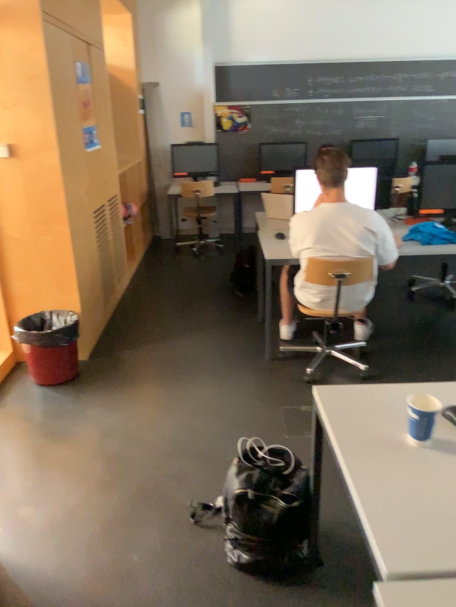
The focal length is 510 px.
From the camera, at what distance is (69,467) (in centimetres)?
237

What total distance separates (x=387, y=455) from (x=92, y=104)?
11.1 ft

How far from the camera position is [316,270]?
2.85m

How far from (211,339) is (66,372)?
3.45 ft

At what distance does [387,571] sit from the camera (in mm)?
947

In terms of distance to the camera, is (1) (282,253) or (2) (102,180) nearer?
(1) (282,253)

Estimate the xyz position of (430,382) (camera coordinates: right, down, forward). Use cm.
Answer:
(111, 47, 278)

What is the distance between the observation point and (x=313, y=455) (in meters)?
1.85

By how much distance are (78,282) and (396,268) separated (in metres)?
2.60

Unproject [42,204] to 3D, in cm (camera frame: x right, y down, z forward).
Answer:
(-113, -57, 311)

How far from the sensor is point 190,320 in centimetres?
402

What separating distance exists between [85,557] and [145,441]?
2.36ft

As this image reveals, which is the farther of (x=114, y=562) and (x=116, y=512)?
(x=116, y=512)

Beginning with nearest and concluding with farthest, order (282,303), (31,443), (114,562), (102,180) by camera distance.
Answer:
(114,562) < (31,443) < (282,303) < (102,180)

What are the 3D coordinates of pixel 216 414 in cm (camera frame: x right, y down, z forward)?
(-6, 64, 275)

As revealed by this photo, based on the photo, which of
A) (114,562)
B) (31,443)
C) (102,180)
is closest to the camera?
(114,562)

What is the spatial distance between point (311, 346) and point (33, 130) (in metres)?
2.19

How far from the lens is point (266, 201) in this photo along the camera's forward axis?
4.04 meters

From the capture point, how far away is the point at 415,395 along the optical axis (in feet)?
4.61

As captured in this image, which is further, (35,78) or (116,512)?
(35,78)

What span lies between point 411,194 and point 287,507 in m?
2.74

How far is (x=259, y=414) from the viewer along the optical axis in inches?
108

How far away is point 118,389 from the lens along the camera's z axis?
304cm
